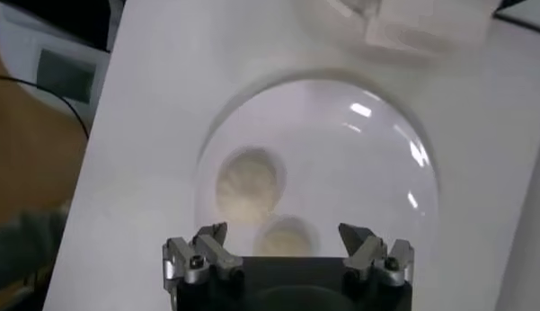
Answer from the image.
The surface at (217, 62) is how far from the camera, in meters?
Maybe 0.394 m.
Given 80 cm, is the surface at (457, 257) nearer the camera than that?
Yes.
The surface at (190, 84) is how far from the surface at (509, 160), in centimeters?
They're about 44.1 cm apart.
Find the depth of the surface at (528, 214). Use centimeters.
40.3 cm from the camera.
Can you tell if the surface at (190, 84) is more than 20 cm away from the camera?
Yes.
